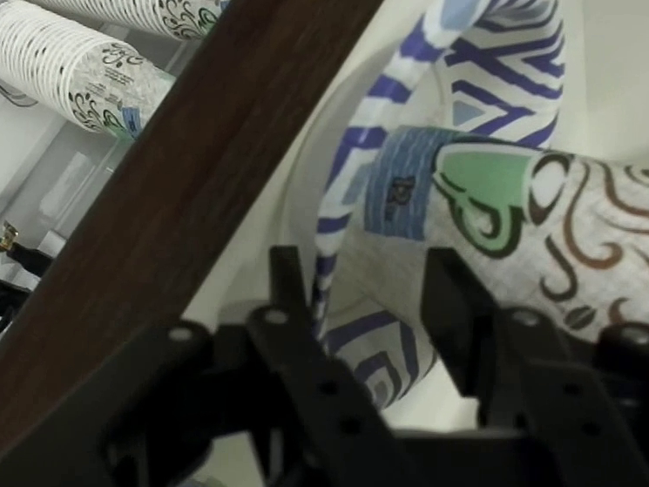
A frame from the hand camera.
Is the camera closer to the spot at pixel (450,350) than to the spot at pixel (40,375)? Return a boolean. true
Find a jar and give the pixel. not found
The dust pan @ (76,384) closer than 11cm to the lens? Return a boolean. not in frame
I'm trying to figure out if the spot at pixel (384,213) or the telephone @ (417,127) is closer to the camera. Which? not found
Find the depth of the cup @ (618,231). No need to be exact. roughly 16cm
